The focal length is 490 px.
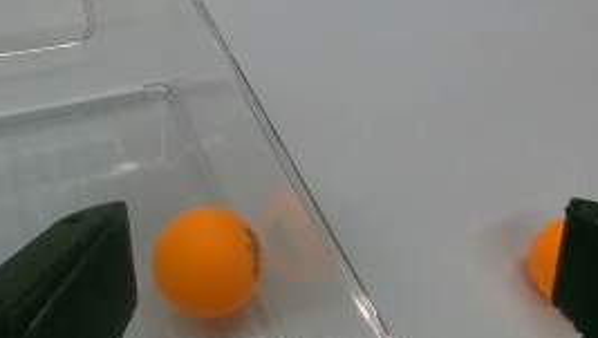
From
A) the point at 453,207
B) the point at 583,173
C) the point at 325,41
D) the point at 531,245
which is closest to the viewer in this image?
the point at 531,245

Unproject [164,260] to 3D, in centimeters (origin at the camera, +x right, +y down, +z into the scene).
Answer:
(-4.6, 3.1, 16.5)

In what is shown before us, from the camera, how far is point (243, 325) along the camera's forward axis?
0.19 m

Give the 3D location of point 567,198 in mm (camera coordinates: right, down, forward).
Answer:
(147, 16, 264)

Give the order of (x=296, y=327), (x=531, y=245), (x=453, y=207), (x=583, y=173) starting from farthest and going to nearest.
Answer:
(x=583, y=173)
(x=453, y=207)
(x=531, y=245)
(x=296, y=327)

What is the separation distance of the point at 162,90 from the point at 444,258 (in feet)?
0.55

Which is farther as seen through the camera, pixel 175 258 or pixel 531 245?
pixel 531 245

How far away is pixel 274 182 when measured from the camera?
156 mm

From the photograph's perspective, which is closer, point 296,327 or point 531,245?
point 296,327

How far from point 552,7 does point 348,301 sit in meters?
0.35

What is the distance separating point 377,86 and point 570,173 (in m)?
0.12

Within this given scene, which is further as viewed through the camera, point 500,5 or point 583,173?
point 500,5

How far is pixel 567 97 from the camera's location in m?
0.32

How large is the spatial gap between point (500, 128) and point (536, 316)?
0.382 feet

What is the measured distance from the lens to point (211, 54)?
0.616 ft

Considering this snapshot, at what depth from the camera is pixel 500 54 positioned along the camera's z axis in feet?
1.10

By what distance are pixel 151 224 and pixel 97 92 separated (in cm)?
8.6

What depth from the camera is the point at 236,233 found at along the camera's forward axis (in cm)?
16.9

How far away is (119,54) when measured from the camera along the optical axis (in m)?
0.27

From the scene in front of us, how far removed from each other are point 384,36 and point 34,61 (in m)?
0.21

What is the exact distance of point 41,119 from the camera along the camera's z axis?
0.778ft

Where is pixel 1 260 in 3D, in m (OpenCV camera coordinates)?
(-0.120, 0.037, 0.192)

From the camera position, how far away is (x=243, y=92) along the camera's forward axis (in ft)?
0.54
